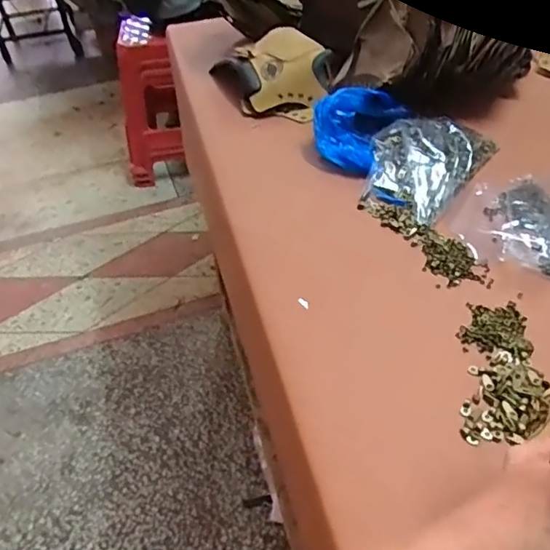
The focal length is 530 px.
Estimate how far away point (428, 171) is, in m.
0.683
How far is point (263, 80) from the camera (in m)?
0.829
